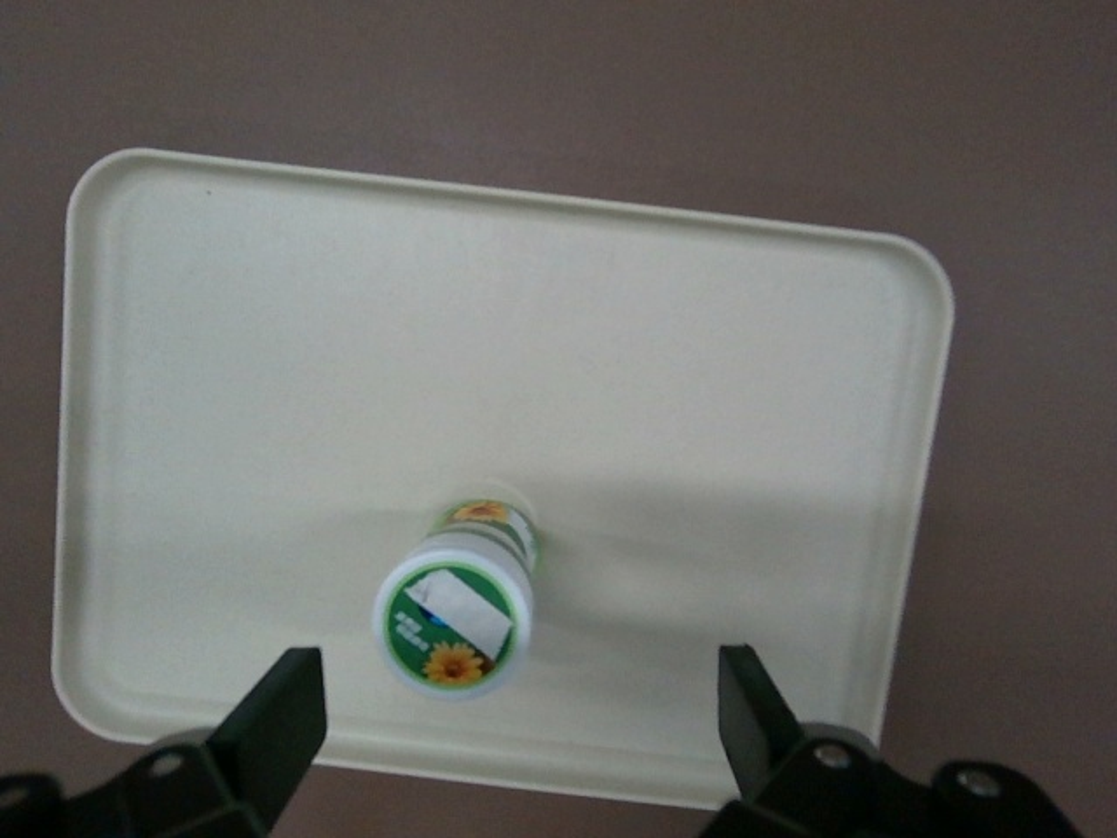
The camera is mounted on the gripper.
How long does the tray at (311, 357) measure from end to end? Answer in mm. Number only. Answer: 385
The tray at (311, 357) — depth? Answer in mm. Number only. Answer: 300
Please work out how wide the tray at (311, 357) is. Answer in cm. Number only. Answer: 26.9
